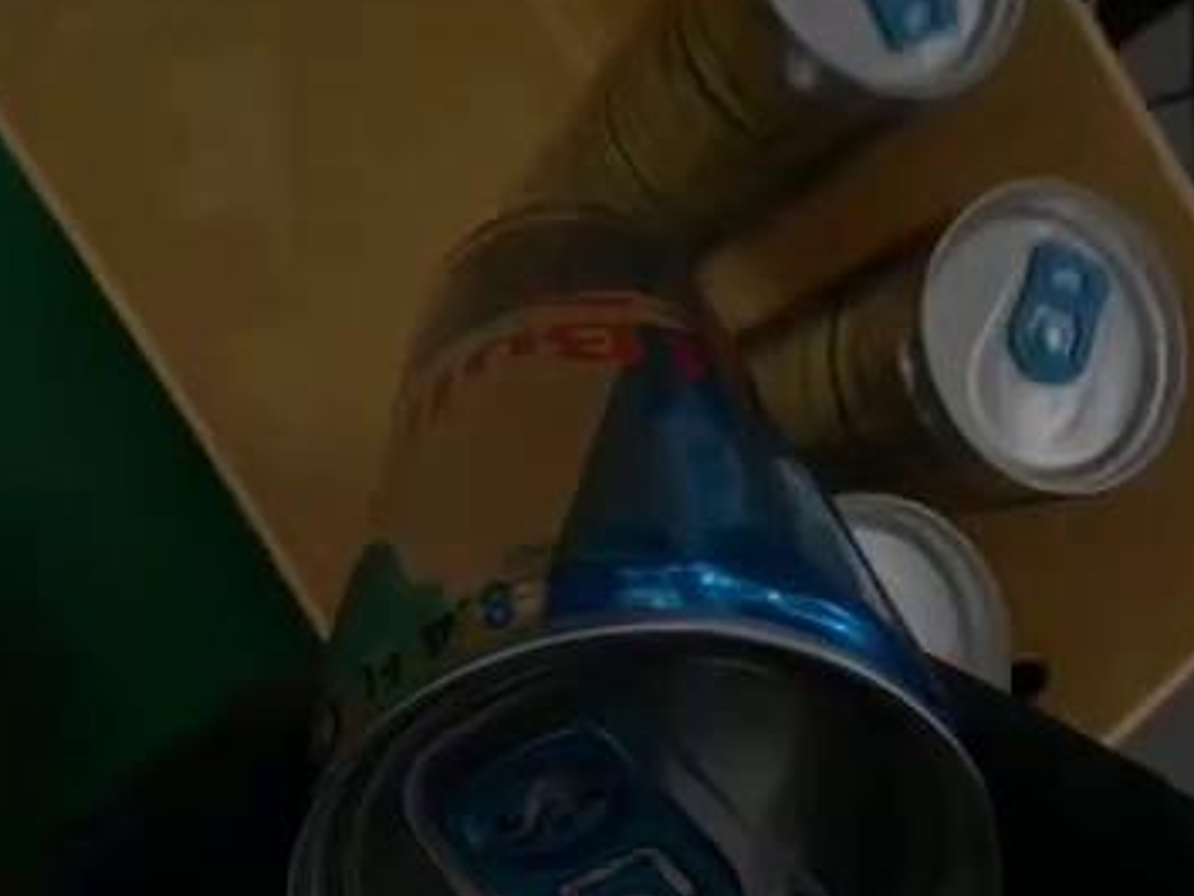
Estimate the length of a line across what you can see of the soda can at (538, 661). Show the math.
Real size: about 4.4 cm
Endpoints: (329, 661), (925, 661)
Size in the image = 925 - 329 = 596 px
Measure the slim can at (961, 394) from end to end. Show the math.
Real size: about 6.4 cm
Endpoints: (839, 467), (1168, 272)
Size in the image = sqrt((1168 - 839)^2 + (467 - 272)^2) = 382 px
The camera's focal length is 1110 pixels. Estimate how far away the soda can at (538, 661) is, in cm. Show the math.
Distance = focal length * real size / size in the image = 1110 * 4.4 / 596 = 8.2 cm
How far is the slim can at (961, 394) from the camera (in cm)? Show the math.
Distance = focal length * real size / size in the image = 1110 * 6.4 / 382 = 18.6 cm
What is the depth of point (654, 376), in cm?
10.4
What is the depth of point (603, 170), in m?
0.240
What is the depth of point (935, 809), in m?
0.078
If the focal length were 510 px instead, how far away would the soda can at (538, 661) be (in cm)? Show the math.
Distance = focal length * real size / size in the image = 510 * 4.4 / 596 = 3.8 cm
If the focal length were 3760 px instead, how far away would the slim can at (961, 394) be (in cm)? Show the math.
Distance = focal length * real size / size in the image = 3760 * 6.4 / 382 = 63.0 cm
